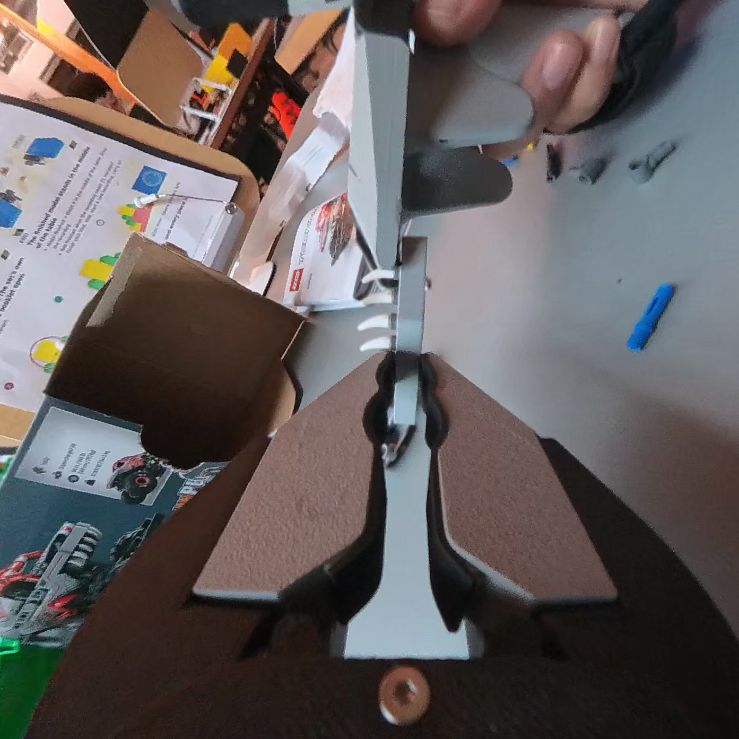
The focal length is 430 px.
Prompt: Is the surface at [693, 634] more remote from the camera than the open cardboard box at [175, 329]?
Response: No.

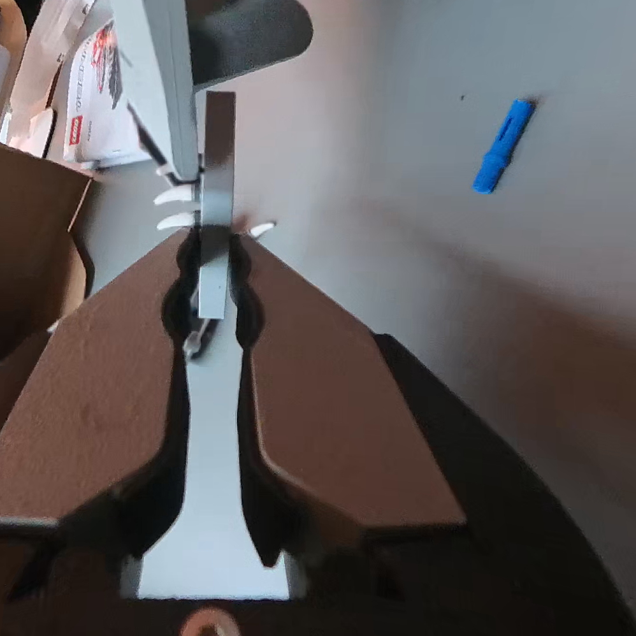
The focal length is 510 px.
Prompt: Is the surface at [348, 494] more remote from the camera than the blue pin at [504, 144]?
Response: No.

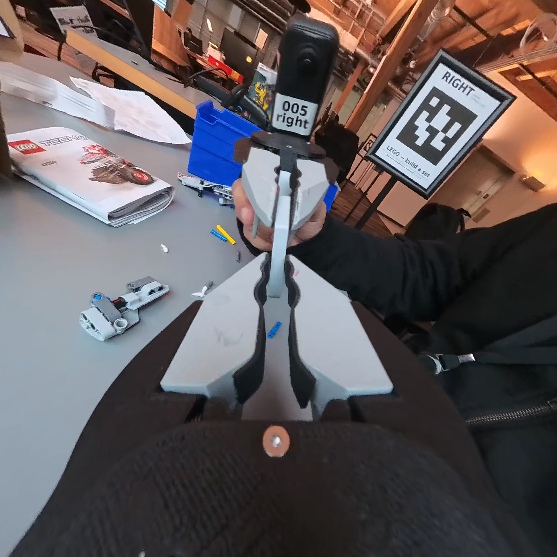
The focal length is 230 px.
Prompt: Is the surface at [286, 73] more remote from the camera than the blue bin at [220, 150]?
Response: No.

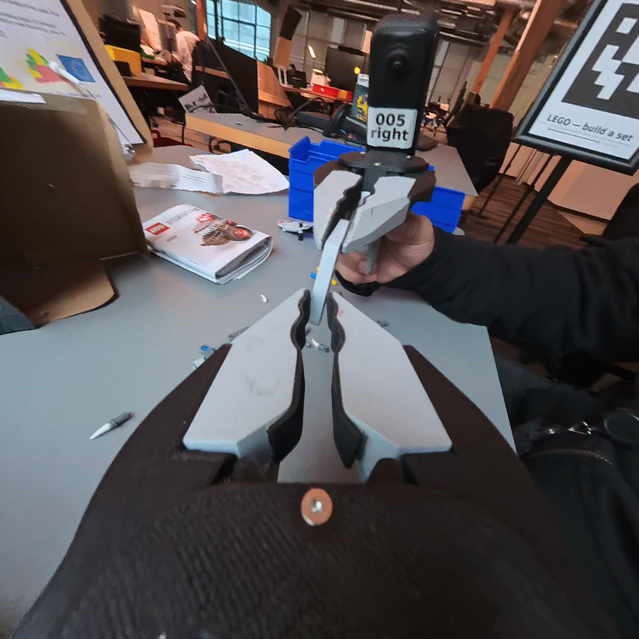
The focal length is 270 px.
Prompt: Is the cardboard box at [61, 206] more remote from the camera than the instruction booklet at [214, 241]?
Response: No.

